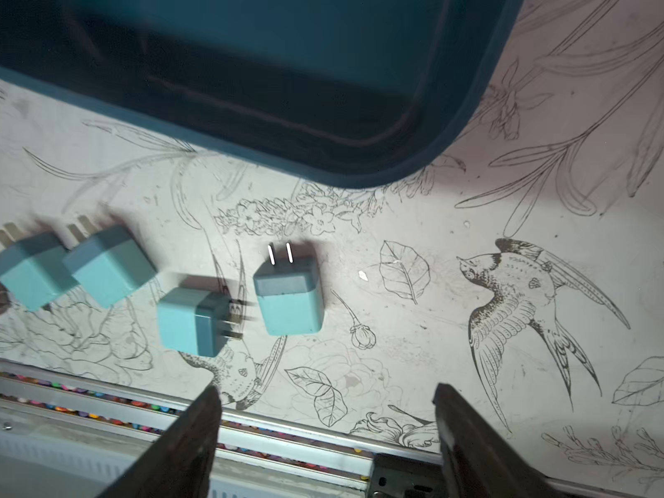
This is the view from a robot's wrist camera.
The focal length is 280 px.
Looking down the gripper's axis, the fingertips are behind the teal plug at pixel (285,281) by 3.6 in.
In the gripper's forward direction, the gap from the tips to the teal-blue plug at pixel (28,268) measures 4.4 in.
